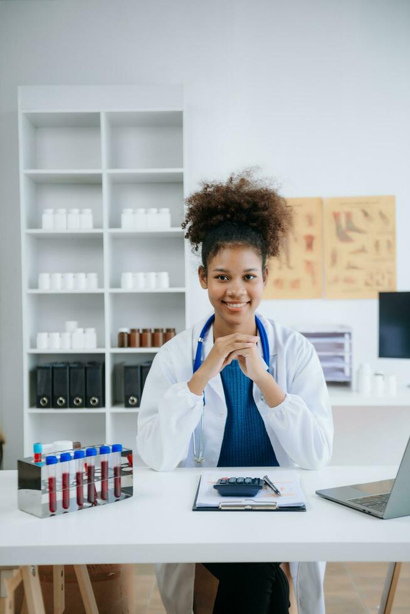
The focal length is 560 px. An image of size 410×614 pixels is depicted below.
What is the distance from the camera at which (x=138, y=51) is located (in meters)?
3.40

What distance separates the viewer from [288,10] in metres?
3.40

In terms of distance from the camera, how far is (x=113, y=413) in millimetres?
3326

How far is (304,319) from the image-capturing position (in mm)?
3408

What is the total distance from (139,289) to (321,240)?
1.14 meters

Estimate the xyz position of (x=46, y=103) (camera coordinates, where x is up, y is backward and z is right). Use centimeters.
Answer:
(114, -314, -89)

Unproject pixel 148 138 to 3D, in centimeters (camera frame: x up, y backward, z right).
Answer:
(103, -342, -34)

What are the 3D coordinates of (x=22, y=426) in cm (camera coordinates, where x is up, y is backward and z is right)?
(-72, -338, -109)

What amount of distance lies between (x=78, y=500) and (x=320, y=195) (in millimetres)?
2669

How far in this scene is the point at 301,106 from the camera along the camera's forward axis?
339cm

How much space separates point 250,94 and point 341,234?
101 cm

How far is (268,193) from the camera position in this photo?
175 cm

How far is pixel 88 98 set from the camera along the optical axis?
3.14 meters

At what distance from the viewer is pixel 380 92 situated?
3.38 metres

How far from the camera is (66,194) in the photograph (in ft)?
11.3

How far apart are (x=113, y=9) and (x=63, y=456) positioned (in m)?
3.11

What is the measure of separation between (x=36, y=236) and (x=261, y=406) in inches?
87.8

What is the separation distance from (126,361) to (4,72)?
191cm
